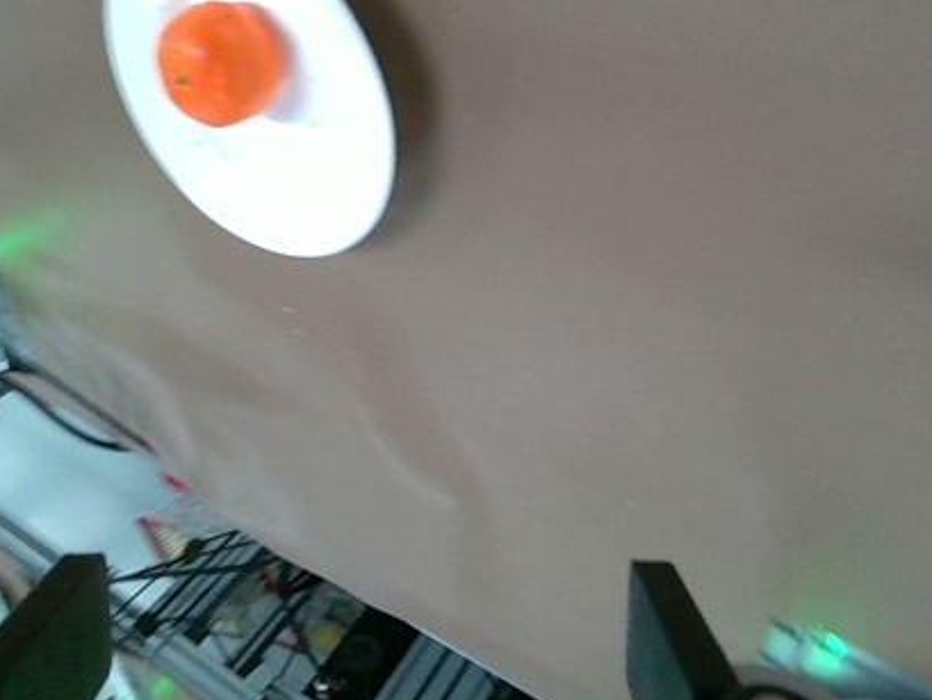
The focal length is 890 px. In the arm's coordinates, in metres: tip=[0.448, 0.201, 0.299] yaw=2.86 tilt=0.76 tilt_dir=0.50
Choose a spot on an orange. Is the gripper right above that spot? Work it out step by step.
Orange: pixel (217, 55)
Going straight down, the gripper lands at: (797, 50)
Error right in the picture ≈ -0.291 m
Error up in the picture ≈ -0.047 m
Picture right, in the arm's axes = (cos(yaw), sin(yaw)) = (cos(2.86), sin(2.86)) = (-0.961, 0.278)
Picture up, in the arm's axes = (-sin(yaw), cos(yaw)) = (-0.278, -0.961)
Move = error right × picture right + error up × picture up = -0.291 × (-0.961, 0.278) + (-0.047) × (-0.278, -0.961) = (0.293, -0.036) m
New position = tip + move = (0.448, 0.201) + (0.293, -0.036) = (0.741, 0.165) m
Distance to move = √(0.293² + (-0.036)²) = 0.295 m
Lined up (within 0.02 m)? 0.295 ≥ 0.02, so no
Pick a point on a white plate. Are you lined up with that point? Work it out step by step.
White plate: pixel (295, 176)
Going straight down, the gripper lands at: (797, 50)
Error right in the picture ≈ -0.283 m
Error up in the picture ≈ -0.142 m
Picture right, in the arm's axes = (cos(yaw), sin(yaw)) = (cos(2.86), sin(2.86)) = (-0.961, 0.278)
Picture up, in the arm's axes = (-sin(yaw), cos(yaw)) = (-0.278, -0.961)
Move = error right × picture right + error up × picture up = -0.283 × (-0.961, 0.278) + (-0.142) × (-0.278, -0.961) = (0.311, 0.058) m
New position = tip + move = (0.448, 0.201) + (0.311, 0.058) = (0.759, 0.259) m
Distance to move = √(0.311² + 0.058²) = 0.316 m
Lined up (within 0.02 m)? 0.316 ≥ 0.02, so no
